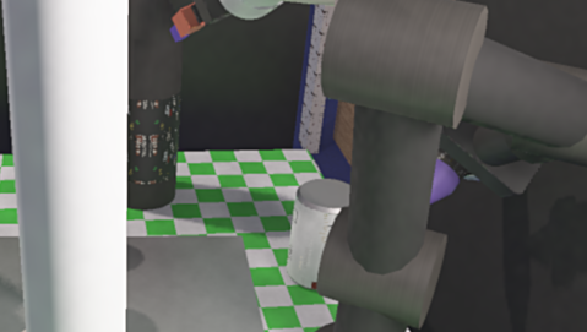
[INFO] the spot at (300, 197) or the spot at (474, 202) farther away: the spot at (474, 202)
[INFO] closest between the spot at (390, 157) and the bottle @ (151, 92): the spot at (390, 157)
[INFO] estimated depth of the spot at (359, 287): 73.6cm
